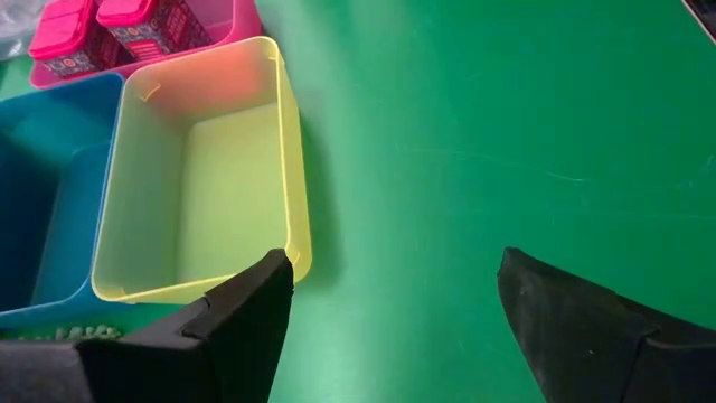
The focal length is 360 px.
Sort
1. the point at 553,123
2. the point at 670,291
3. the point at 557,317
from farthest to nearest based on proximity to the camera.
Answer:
1. the point at 553,123
2. the point at 670,291
3. the point at 557,317

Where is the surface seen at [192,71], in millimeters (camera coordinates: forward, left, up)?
(302, 141, 114)

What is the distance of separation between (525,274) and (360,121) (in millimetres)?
268

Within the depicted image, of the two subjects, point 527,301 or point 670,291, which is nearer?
point 527,301

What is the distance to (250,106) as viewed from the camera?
1.143ft

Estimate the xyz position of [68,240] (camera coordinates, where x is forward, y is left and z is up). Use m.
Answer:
(0.328, 0.268, -0.031)

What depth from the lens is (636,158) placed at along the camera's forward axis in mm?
278

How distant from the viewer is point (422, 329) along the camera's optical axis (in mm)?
255

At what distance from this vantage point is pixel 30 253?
309mm

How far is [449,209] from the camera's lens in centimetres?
28.8

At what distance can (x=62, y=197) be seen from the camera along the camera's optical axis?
346mm

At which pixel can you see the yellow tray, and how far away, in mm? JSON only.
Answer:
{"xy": [191, 168], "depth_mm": 340}

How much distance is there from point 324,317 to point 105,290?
5.66 inches

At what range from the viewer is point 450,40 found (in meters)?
0.359

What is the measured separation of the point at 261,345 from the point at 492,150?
0.889 feet

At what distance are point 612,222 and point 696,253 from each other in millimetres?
52

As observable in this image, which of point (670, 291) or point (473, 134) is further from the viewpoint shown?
point (473, 134)

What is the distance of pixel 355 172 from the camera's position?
315 mm
